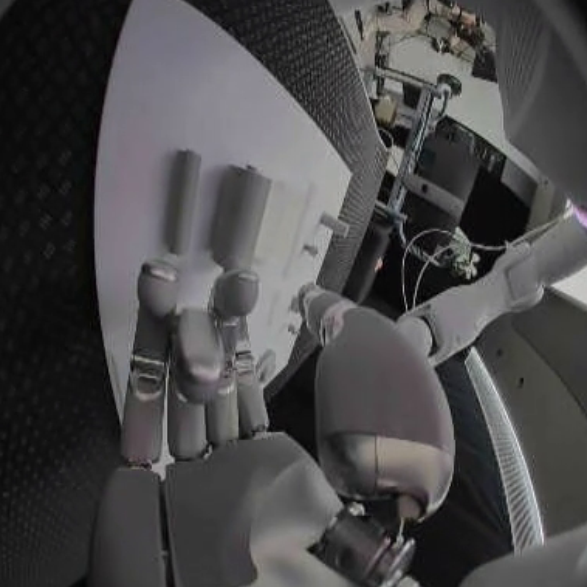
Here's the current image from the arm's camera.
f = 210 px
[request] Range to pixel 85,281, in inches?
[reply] 3.2 in.
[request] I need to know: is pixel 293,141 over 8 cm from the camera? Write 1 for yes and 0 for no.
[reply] 1
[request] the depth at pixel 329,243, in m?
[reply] 0.425 m.
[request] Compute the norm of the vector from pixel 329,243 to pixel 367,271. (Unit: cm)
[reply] 115.1 cm.
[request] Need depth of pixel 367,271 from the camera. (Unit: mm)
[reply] 1476 mm.
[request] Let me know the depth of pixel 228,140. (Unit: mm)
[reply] 129 mm.
